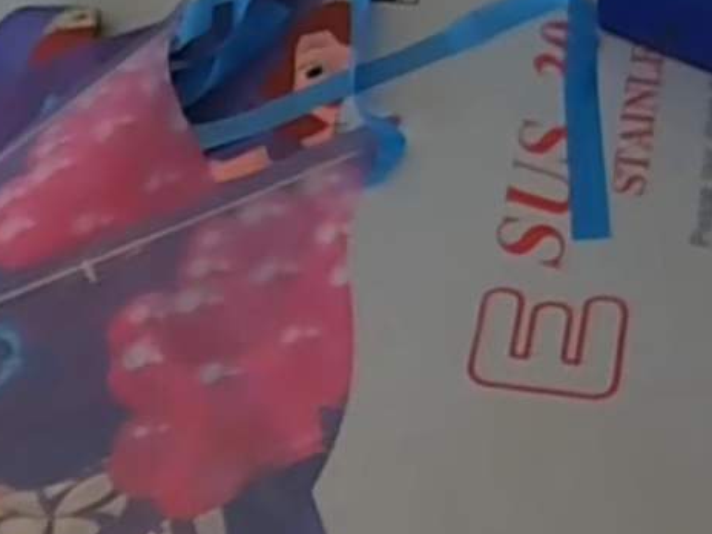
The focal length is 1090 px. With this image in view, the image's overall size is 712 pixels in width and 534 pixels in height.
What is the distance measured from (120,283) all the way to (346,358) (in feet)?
0.518

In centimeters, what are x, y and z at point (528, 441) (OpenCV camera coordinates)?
(10.5, 10.6, 65.7)

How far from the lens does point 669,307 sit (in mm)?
651

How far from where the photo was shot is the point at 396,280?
70.4 centimetres

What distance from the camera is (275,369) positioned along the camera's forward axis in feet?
2.253

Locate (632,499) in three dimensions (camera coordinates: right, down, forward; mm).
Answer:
(163, 138, 630)

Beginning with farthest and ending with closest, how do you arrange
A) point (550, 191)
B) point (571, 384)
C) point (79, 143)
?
point (79, 143) > point (550, 191) > point (571, 384)

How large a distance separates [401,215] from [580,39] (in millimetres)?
191

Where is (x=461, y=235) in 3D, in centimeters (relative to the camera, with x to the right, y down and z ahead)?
(6.9, -2.1, 71.3)

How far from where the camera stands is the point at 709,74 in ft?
2.438

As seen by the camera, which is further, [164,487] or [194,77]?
[194,77]

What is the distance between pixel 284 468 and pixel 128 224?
210mm

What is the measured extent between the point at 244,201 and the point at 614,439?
296mm

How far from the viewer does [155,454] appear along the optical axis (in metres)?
0.677

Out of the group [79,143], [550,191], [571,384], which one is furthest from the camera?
[79,143]

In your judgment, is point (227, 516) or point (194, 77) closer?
point (227, 516)

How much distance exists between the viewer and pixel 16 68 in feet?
2.899

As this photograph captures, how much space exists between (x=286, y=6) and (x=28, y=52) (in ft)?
0.645

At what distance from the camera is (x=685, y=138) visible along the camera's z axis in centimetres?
71.5

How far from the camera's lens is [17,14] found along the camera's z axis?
3.003 feet

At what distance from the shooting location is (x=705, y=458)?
0.625 metres

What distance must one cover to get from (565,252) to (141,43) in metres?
0.369

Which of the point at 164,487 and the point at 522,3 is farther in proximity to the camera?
the point at 522,3
